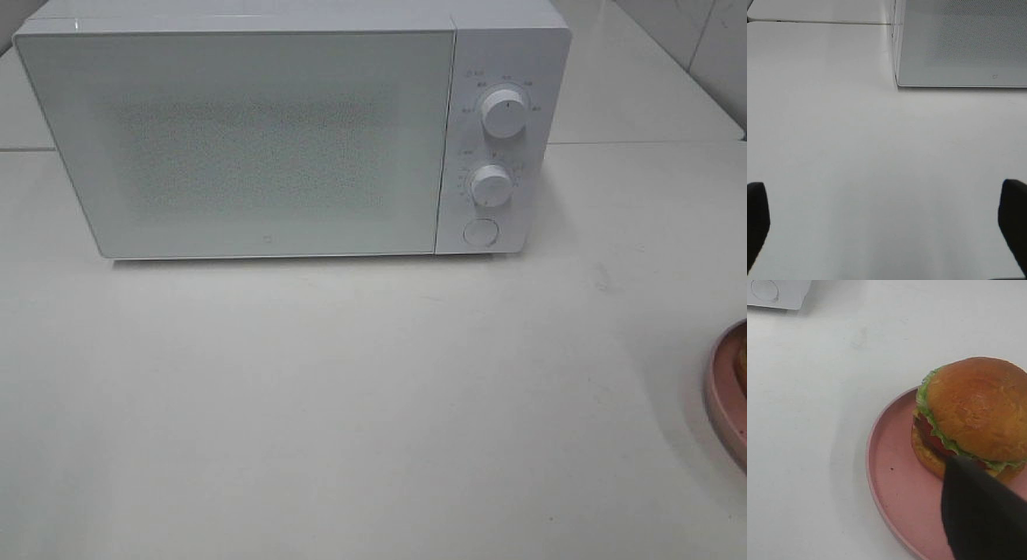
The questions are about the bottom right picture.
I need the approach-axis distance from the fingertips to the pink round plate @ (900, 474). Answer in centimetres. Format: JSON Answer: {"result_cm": 21.3}
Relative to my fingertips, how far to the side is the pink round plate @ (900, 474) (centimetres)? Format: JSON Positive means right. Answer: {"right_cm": 6.8}
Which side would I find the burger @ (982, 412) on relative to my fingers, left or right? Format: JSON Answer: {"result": "right"}
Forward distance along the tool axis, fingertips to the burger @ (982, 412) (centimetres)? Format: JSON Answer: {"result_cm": 16.3}
